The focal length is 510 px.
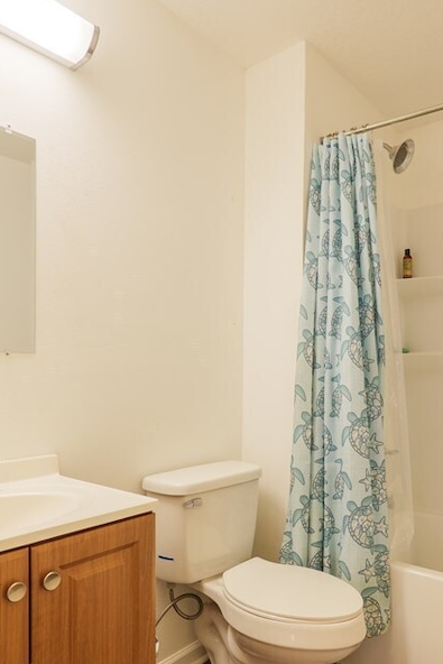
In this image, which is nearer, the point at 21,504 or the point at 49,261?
the point at 21,504

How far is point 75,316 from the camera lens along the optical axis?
5.26 feet

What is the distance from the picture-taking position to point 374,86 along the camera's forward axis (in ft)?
7.89

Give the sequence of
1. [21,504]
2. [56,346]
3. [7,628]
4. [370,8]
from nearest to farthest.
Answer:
[7,628] < [21,504] < [56,346] < [370,8]

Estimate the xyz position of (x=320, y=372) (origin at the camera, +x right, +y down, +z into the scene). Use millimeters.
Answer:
(370, 157, 1878)

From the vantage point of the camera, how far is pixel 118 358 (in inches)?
66.9

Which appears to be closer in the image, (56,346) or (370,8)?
(56,346)

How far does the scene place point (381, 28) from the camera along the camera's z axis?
2.00m

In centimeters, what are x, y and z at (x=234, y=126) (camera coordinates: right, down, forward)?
(7, -84, 222)

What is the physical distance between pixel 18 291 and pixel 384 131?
2026mm

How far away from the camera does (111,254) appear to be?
1.71 metres

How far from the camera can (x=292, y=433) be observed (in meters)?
1.95

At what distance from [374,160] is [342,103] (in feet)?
1.53

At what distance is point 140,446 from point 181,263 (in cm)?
68

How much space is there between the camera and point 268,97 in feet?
7.21

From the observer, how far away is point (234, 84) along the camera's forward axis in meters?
2.23

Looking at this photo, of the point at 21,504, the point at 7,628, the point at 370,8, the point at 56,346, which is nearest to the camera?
the point at 7,628

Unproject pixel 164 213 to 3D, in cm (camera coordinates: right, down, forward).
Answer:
(-19, -41, 190)

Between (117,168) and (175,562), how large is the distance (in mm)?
1289

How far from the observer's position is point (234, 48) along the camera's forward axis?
2170 mm

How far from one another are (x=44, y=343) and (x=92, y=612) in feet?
2.49

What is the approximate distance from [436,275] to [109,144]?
1.73 meters

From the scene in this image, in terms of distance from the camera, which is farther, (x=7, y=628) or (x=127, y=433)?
(x=127, y=433)
